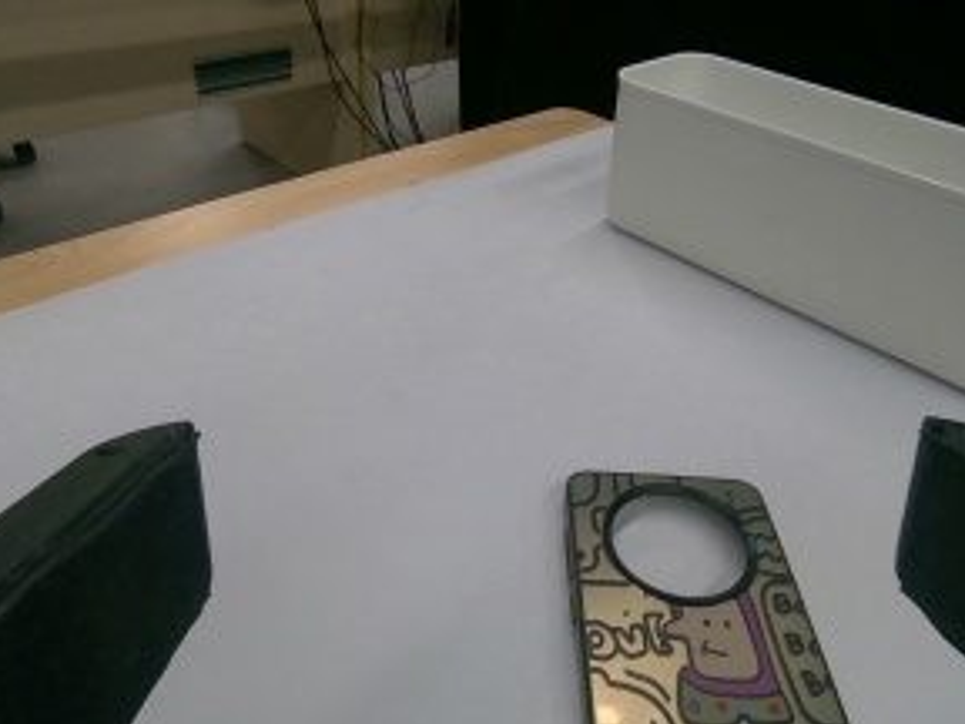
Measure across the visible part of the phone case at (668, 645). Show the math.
Actual size ≈ 7.7 cm
Opposite edges: (585, 655), (812, 628)
Size in the image = √((812 - 585)² + (655 - 628)²) = 229 px
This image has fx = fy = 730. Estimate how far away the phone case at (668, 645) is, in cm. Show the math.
Distance = focal length × actual size / size in the image = 730 × 7.7 / 229 = 24.5 cm
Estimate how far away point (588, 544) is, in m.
0.262
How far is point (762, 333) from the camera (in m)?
0.395
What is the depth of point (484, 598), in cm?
25.5
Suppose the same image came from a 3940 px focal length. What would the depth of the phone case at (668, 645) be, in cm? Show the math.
Distance = focal length × actual size / size in the image = 3940 × 7.7 / 229 = 132.5 cm
